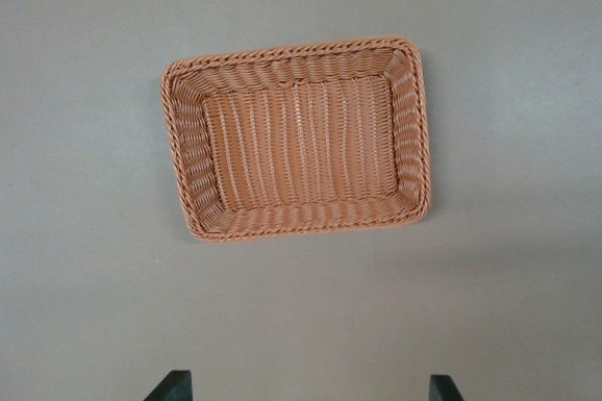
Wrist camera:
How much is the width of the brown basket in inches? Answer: 9.6 in
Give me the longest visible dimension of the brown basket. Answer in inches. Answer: 13.5 in
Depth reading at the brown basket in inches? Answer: 23.4 in
